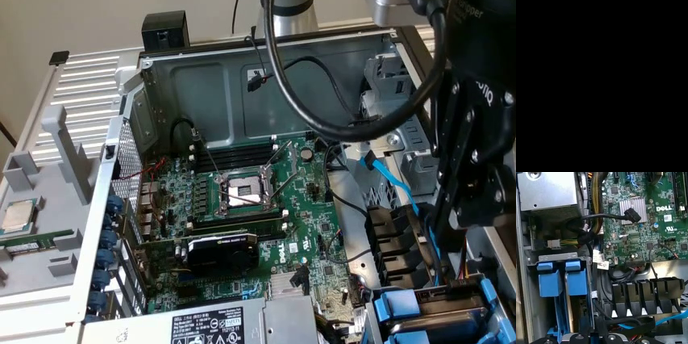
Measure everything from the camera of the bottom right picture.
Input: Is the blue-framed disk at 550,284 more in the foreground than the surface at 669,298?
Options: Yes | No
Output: Yes
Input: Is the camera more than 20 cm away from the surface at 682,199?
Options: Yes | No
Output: Yes
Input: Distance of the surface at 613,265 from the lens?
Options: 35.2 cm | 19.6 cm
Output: 35.2 cm
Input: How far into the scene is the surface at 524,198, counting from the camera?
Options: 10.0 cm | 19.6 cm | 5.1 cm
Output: 19.6 cm
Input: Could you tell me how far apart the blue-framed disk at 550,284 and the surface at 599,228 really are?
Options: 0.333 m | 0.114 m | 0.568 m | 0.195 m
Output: 0.114 m
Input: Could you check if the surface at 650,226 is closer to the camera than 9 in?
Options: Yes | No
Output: No
